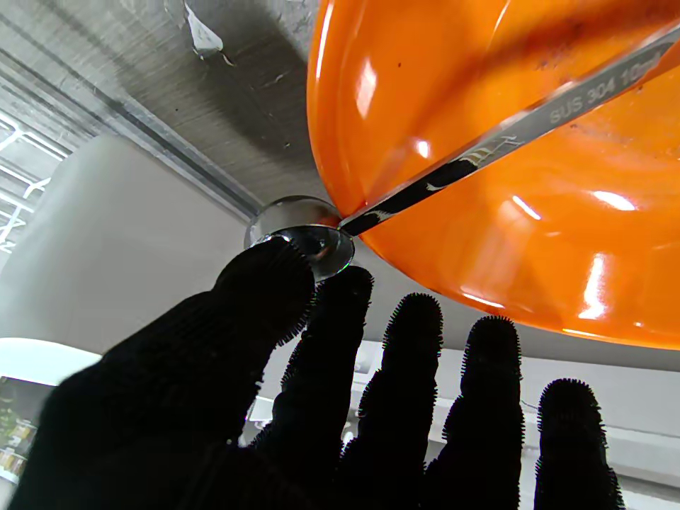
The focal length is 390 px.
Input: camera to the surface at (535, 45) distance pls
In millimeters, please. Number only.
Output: 104
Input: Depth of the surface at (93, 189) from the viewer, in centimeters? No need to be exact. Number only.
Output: 15
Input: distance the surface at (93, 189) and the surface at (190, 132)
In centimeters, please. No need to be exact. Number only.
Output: 5
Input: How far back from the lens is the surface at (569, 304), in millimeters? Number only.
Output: 138
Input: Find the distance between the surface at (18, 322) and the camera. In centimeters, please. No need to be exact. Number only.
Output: 12
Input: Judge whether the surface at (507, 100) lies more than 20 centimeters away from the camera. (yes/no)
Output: No.
